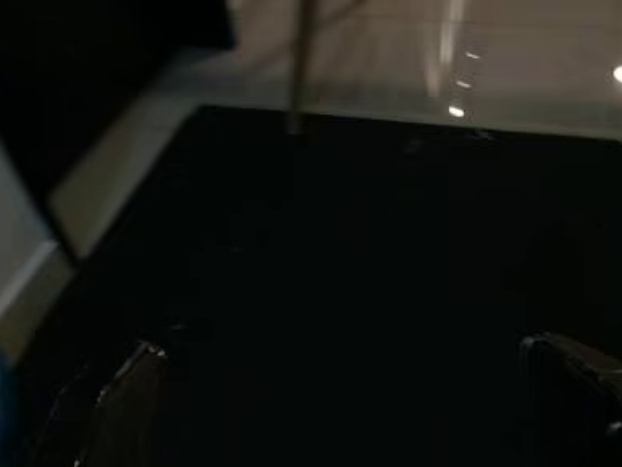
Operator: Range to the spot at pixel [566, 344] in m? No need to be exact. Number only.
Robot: 0.10
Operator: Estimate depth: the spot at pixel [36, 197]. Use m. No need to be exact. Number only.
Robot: 1.07
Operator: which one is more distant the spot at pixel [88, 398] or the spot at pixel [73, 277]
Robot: spot at pixel [73, 277]
